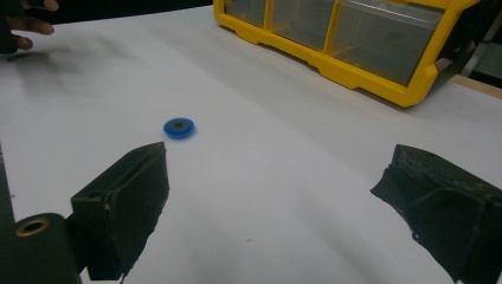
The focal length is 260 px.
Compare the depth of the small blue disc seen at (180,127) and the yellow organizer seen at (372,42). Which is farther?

yellow organizer

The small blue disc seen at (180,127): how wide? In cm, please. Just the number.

2.9

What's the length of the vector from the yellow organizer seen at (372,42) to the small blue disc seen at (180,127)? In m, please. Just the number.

0.241

